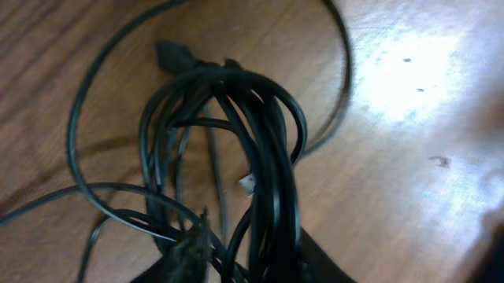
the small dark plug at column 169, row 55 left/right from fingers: 5 cm to the left
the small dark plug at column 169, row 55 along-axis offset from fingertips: 8 cm
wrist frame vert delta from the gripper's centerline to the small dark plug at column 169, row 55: 5 cm up
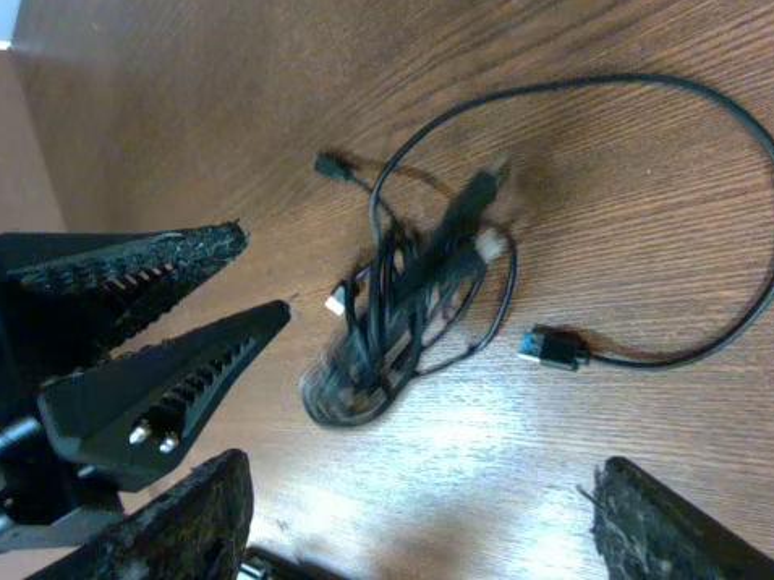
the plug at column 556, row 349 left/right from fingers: 6 cm to the right
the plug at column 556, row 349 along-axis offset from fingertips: 14 cm
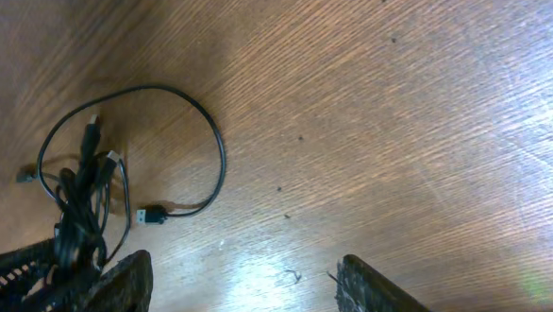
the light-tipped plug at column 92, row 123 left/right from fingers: 13 cm to the left
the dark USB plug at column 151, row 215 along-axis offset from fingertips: 16 cm
